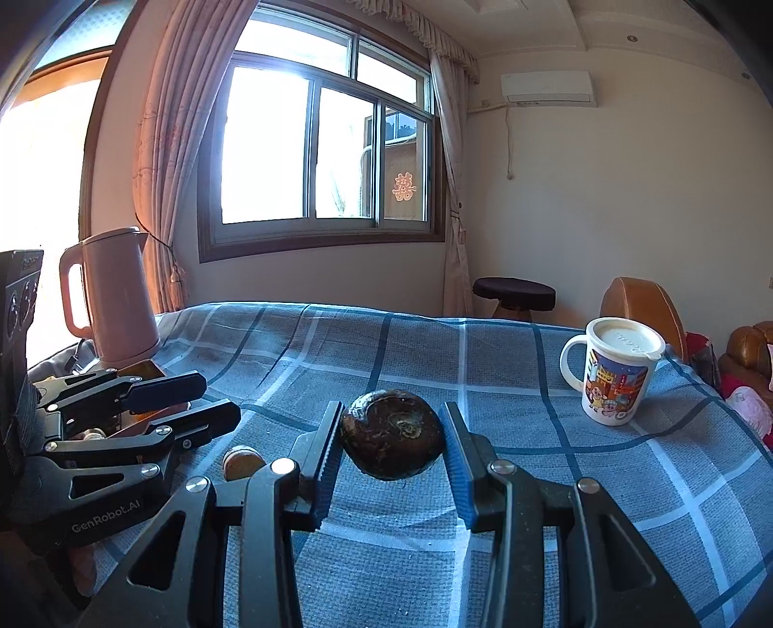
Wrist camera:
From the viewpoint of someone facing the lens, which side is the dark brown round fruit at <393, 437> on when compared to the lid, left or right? right
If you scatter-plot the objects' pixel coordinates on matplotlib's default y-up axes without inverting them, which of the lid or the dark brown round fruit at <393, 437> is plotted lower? the lid
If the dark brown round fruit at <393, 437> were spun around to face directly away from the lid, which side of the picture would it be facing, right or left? left
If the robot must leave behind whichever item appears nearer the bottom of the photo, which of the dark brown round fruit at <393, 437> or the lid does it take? the lid
